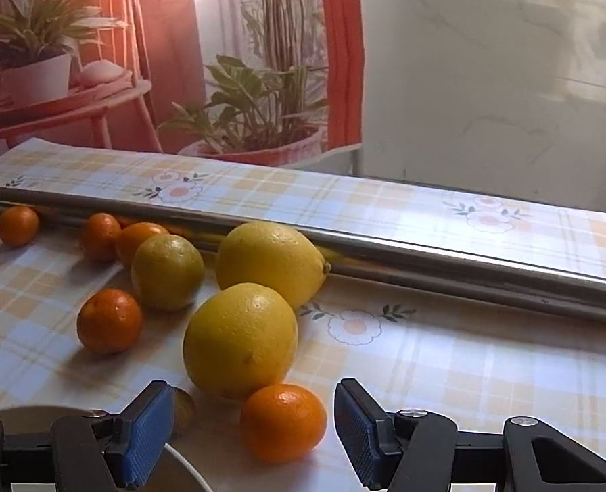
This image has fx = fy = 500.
Q: From where this photo was taken, how far away is the surface at 316,463, in cm? Tell me briefly.
A: Somewhere near 21.8 centimeters.
Q: What distance is there between the surface at 101,232 and the surface at 130,187, in cm? Tell me briefly.
A: Around 12.9 centimeters, point to point.
Q: distance from camera to the surface at 13,86, in cm? Tell me briefly.
A: 81.3 centimeters.
Q: How far does the surface at 113,435 lie from the point of view of this shot, in cm? Tell me briefly.
A: Its depth is about 9.3 centimeters.
Q: From the camera, how far is the surface at 129,39, in cm? Tell me briefly.
A: Roughly 88.4 centimeters from the viewpoint.
Q: Need depth of the surface at 101,232 from the camera. Measure in cm. Tell me briefly.
A: Close to 34.4 centimeters.
